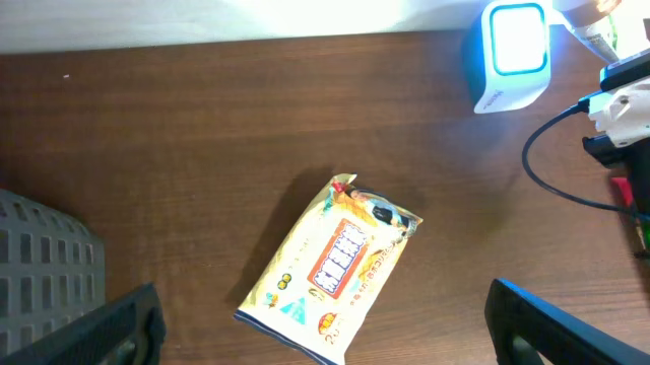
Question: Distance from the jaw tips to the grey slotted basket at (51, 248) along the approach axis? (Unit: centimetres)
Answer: Roughly 17.4 centimetres ahead of the tips.

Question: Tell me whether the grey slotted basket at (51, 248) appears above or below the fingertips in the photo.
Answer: The grey slotted basket at (51, 248) appears above the fingertips in the photo.

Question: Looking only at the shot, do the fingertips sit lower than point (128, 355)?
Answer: No.

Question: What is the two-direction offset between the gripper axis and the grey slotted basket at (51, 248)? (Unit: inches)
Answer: Shift 10.1 inches left and 4.6 inches down.

